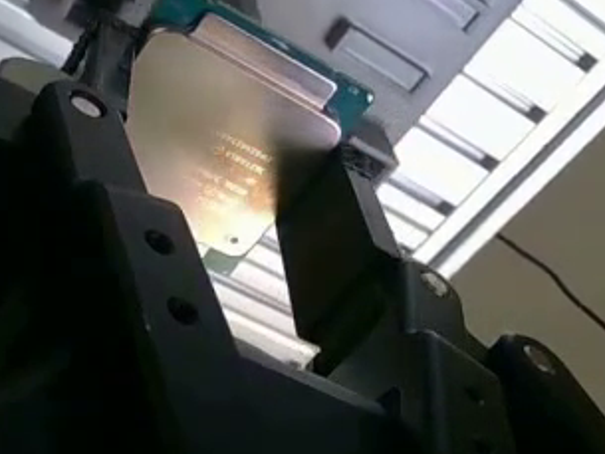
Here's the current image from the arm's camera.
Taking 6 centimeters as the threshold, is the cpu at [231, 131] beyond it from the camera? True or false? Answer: true
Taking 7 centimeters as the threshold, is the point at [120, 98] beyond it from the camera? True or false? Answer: true
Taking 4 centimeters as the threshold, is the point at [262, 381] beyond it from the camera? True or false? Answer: true
